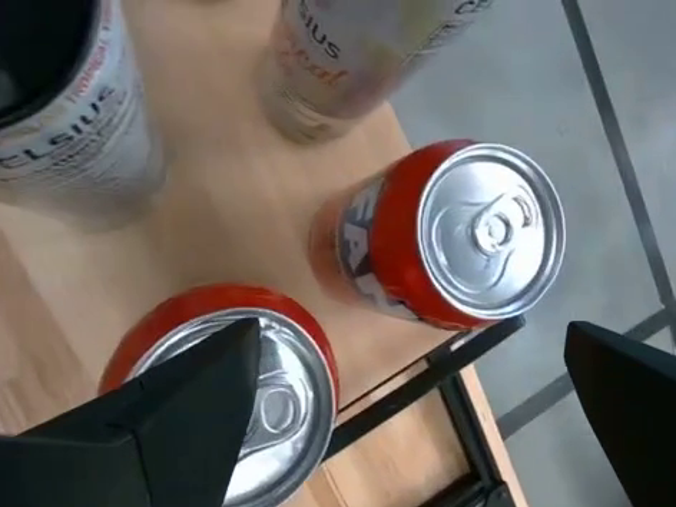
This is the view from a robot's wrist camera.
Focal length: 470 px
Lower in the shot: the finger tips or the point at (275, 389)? The point at (275, 389)
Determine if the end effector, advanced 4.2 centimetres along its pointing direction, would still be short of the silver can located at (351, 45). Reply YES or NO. YES
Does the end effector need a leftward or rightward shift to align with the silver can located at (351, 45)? Left
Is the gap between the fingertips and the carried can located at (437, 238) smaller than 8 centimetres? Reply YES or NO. YES
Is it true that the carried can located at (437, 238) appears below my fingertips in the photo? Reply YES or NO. NO
